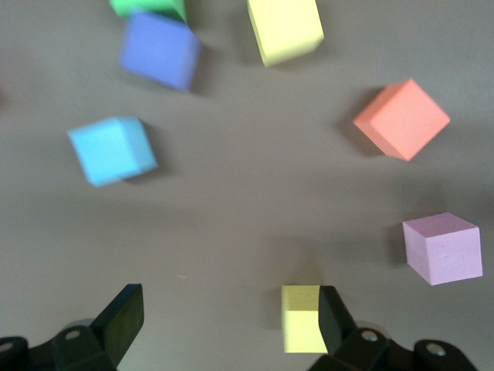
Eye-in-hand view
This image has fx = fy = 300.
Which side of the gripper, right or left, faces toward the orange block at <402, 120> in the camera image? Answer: right
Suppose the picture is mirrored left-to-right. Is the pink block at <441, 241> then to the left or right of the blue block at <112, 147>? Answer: left
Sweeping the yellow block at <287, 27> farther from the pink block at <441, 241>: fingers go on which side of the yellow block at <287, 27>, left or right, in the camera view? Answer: right
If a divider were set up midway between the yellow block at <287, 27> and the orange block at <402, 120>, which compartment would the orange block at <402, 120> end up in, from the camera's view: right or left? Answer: right
